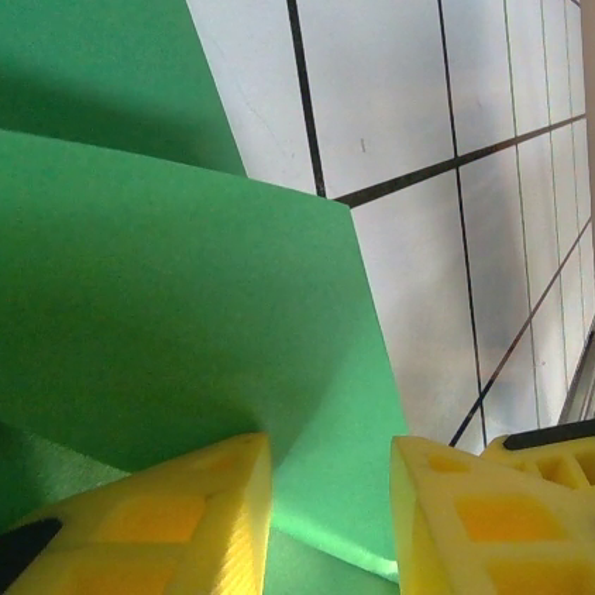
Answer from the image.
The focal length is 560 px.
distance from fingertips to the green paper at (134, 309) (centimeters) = 4
